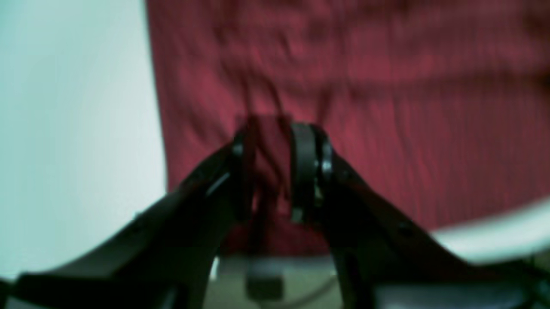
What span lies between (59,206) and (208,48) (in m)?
0.161

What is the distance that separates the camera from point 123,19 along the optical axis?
0.537 ft

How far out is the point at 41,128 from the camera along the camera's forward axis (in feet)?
0.572

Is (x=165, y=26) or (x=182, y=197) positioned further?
(x=165, y=26)

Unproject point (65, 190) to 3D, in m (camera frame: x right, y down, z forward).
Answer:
(-0.159, 0.025, 0.171)

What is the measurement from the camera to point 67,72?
17.1cm

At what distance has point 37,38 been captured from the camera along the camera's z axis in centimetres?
17.5

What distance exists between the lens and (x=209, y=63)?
0.503 feet

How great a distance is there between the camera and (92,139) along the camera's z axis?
167 mm

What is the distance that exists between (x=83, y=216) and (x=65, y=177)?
0.032m

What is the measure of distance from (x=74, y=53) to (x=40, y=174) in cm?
9.5

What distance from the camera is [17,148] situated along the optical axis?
17.8 centimetres

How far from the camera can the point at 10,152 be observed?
18.0cm

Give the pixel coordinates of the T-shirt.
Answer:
(386, 107)

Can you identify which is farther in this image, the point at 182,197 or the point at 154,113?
the point at 154,113

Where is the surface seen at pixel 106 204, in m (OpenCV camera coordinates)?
(-0.123, 0.034, 0.164)

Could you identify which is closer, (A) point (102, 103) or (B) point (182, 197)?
(B) point (182, 197)

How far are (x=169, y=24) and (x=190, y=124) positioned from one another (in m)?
0.070
